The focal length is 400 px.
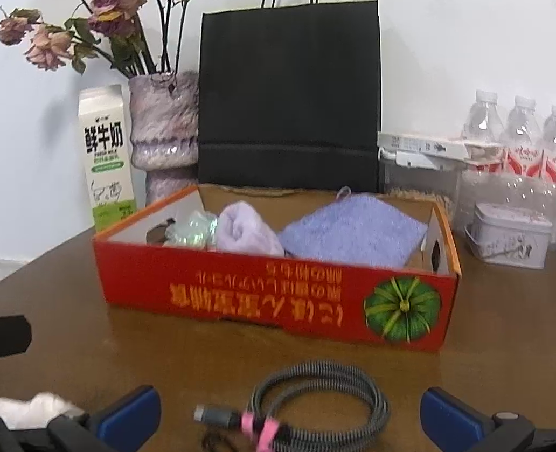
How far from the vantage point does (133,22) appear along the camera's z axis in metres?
0.477

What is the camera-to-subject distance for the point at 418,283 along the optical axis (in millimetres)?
276

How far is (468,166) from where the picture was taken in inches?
18.51

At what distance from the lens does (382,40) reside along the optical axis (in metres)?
0.557

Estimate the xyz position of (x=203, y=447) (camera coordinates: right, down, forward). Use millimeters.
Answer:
(-46, 129, 207)

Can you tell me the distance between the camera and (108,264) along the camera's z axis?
358 millimetres

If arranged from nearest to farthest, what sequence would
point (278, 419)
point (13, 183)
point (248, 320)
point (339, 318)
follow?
point (278, 419), point (339, 318), point (248, 320), point (13, 183)

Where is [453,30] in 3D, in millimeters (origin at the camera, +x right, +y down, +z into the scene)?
(258, -309, 517)

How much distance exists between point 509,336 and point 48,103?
3.025 feet

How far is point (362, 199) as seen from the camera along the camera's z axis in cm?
40.1

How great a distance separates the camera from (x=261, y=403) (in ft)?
0.767

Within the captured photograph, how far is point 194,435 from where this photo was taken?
0.218m

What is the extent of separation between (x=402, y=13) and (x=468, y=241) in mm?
358

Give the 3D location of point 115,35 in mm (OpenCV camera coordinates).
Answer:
(-223, -272, 480)

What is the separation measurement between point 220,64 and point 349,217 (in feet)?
0.989

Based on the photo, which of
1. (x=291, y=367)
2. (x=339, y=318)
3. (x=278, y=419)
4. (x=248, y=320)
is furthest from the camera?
(x=248, y=320)

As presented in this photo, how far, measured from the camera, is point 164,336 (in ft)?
1.063

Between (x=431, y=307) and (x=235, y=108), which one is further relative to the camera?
(x=235, y=108)

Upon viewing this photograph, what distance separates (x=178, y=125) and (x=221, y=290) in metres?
0.326

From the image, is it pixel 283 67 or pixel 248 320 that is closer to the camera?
pixel 248 320

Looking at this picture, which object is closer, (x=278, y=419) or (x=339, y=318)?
(x=278, y=419)

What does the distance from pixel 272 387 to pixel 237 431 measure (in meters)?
0.045

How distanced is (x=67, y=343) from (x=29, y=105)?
2.342 feet
